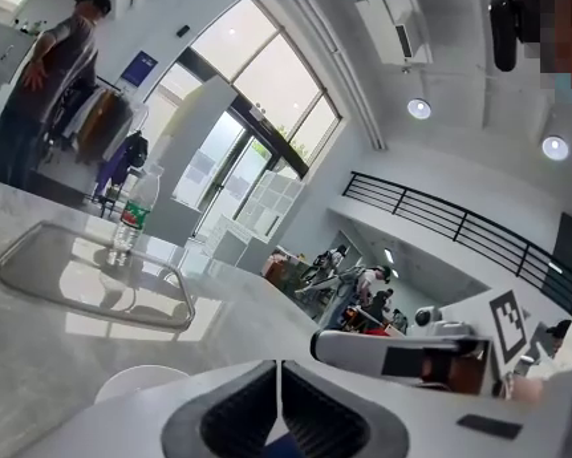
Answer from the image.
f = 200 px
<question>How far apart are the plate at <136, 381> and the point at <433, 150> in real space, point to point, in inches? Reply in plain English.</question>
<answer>The actual distance between the plate at <136, 381> and the point at <433, 150> is close to 248.9 inches.</answer>
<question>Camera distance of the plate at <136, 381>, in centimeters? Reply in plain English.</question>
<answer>The plate at <136, 381> appears at a camera distance of 15.6 centimeters.</answer>
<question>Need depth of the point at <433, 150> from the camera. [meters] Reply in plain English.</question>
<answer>From the viewpoint of this photo, the point at <433, 150> is 4.512 meters away.</answer>
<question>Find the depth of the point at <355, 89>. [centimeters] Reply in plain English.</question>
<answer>The distance from the camera to the point at <355, 89> is 419.6 centimeters.</answer>
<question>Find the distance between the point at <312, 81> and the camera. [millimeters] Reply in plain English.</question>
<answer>From the lens, the point at <312, 81> is about 4185 millimeters away.</answer>
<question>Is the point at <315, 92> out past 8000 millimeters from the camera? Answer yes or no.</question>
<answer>no</answer>
